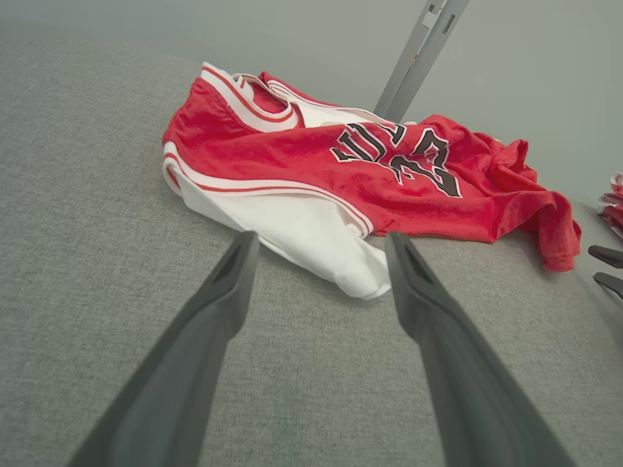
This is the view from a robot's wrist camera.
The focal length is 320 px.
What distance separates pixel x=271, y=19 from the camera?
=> 58.6cm
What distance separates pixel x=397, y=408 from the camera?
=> 16.4cm
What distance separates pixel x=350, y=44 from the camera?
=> 62.5cm
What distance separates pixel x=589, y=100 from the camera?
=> 71.7cm
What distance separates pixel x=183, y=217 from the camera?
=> 19.1cm
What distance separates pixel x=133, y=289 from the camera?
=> 15.5cm
